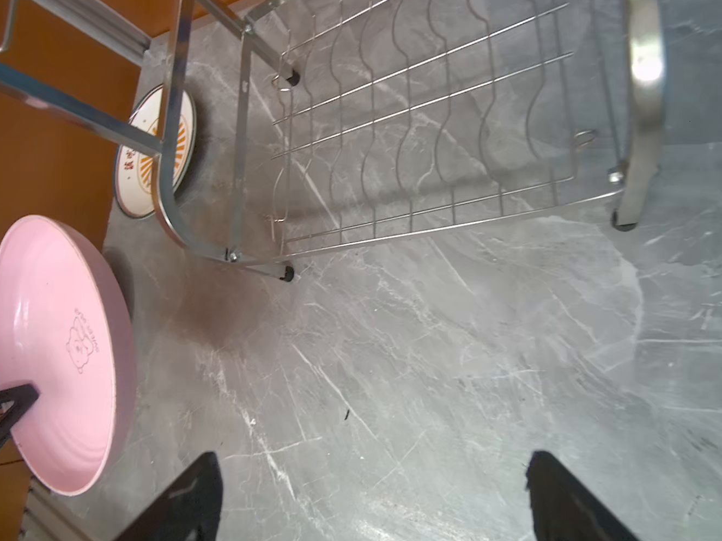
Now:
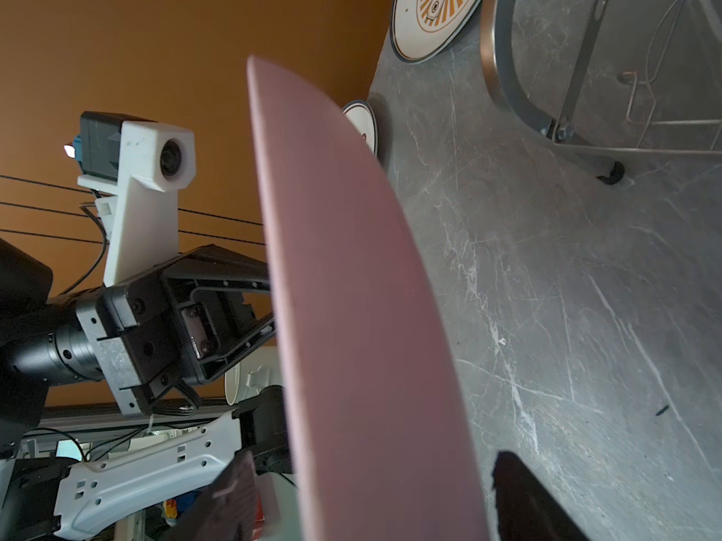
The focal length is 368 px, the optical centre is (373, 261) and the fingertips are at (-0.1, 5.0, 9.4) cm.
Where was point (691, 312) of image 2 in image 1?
[343, 344]
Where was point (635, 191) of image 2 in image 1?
[302, 282]
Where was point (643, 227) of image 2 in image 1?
[310, 303]
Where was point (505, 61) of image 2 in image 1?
[176, 219]
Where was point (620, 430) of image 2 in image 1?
[332, 443]
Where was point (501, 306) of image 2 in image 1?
[246, 394]
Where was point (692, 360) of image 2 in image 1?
[350, 374]
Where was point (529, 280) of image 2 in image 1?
[260, 363]
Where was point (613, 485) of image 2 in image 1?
[339, 486]
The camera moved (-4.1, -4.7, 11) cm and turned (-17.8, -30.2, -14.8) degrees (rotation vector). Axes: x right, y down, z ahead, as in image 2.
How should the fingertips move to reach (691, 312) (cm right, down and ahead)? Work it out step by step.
Same point in image 1: (343, 344)
Lens distortion: small
Corrected for the turn = (343, 344) rotated by (17.8, 30.2, 14.8) degrees = (540, 245)
Disparity in x = 540 - 691 = -151 px
Pixels from centre = 540 - 373 = 167 px
Depth = (focal length * move right - pixels from centre * move ahead) / disparity = (368 * (-4.1) - 167 * 11) / (-151) = (-1508.8 - 1837) / (-151) = -3345.8 / (-151) = 22.2 cm
Right of the camera ≈ 19.3 cm
Down from the camera ≈ 2.9 cm
Offset = (right, down, depth) - fingertips = (19.3, 2.9, 22.2) - (-0.1, 5.0, 9.4) = (19.4, -2.1, 12.8) cm
Between the fingers? no
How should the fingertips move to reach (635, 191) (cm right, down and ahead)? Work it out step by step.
Same point in image 1: (302, 282)
Lens distortion: small
Corrected for the turn = (302, 282) rotated by (17.8, 30.2, 14.8) degrees = (515, 169)
Disparity in x = 515 - 635 = -120 px
Pixels from centre = 515 - 373 = 142 px
Depth = (focal length * move right - pixels from centre * move ahead) / disparity = (368 * (-4.1) - 142 * 11) / (-120) = (-1508.8 - 1562) / (-120) = -3070.8 / (-120) = 25.6 cm
Right of the camera ≈ 18.3 cm
Down from the camera ≈ -4.6 cm
Offset = (right, down, depth) - fingertips = (18.3, -4.6, 25.6) - (-0.1, 5.0, 9.4) = (18.4, -9.6, 16.2) cm
Between the fingers? no
